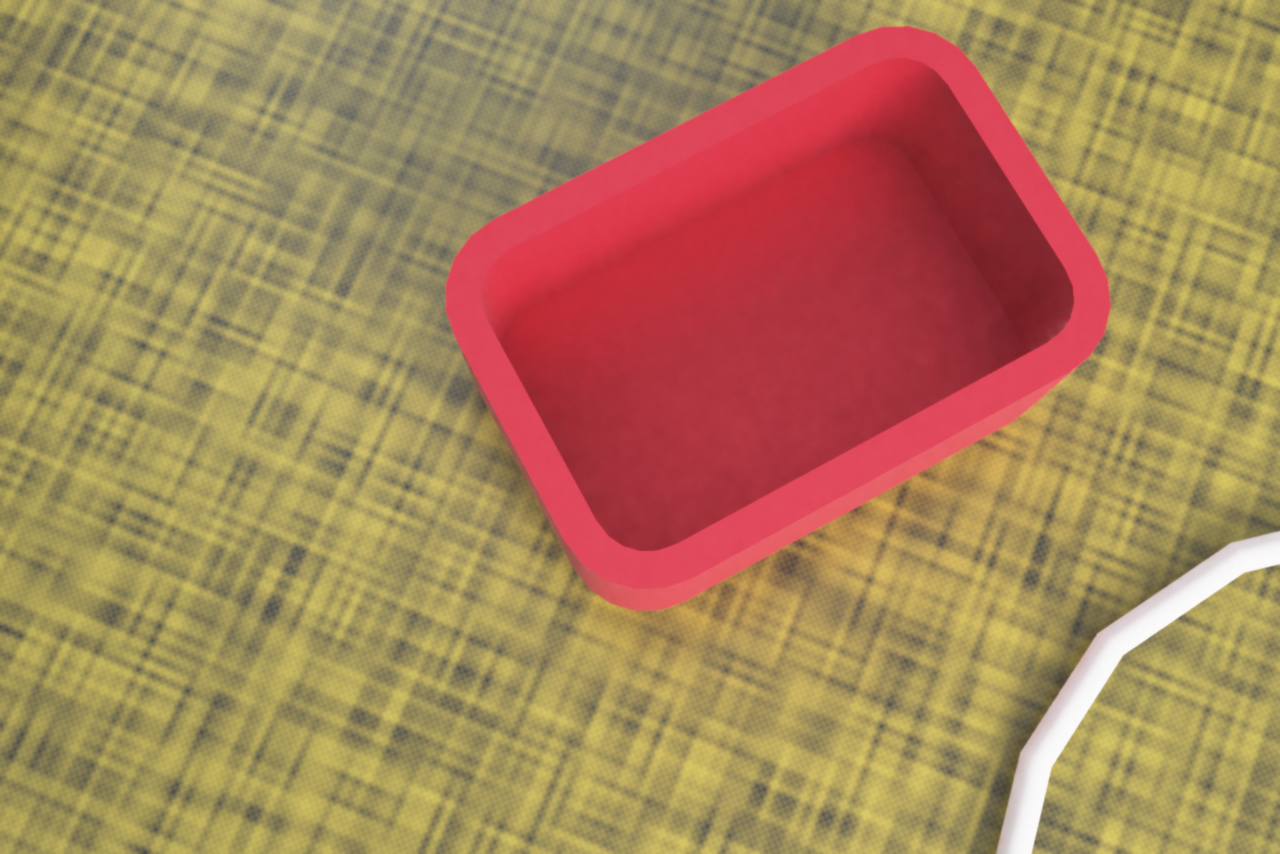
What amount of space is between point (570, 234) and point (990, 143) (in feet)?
0.23

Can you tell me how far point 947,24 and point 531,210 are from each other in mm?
101

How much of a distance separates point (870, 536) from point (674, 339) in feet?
0.17

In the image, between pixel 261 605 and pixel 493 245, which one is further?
pixel 261 605

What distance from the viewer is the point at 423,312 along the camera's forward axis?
0.893ft

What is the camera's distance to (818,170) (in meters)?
0.28

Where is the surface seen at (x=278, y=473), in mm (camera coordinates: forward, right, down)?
(265, -66, 8)

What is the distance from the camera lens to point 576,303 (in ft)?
0.88

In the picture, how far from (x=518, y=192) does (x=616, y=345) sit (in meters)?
0.04

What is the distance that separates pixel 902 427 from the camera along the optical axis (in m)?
0.23

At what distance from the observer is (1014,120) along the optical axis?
0.28 metres

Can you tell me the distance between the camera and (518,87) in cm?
28.2

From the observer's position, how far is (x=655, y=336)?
0.880ft

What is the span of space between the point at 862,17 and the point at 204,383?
144 millimetres

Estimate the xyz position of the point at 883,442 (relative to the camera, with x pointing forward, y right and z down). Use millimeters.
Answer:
(230, 38, 2)

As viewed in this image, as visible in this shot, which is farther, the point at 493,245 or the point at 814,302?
the point at 814,302

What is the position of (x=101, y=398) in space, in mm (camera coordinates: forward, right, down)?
(268, -99, -5)

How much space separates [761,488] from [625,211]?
0.181 ft

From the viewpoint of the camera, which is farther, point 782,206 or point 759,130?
point 782,206

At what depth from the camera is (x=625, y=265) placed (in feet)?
0.89

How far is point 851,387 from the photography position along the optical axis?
0.27 metres
